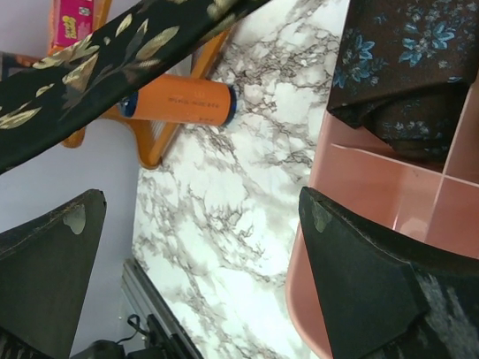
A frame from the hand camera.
Operator: Estimate the left/right move needed to align the gripper with the fabric at (422, 2).
Robot: 9.8 cm right
Operator: Does the hand's line of travel pass the pink tray at (443, 208) at a distance of 5 cm or less?
Robot: no
Operator: Give the depth of the pink tray at (443, 208) relative to the camera.
Robot: 16.4 cm
